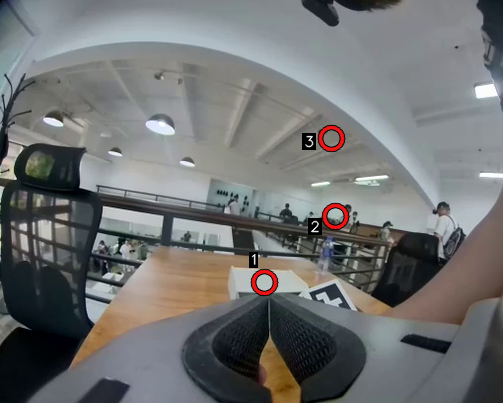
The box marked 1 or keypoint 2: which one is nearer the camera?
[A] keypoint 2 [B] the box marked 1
[B]
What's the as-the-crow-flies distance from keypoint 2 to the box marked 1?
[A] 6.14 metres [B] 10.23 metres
[A]
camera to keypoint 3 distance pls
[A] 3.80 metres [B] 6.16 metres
[A]
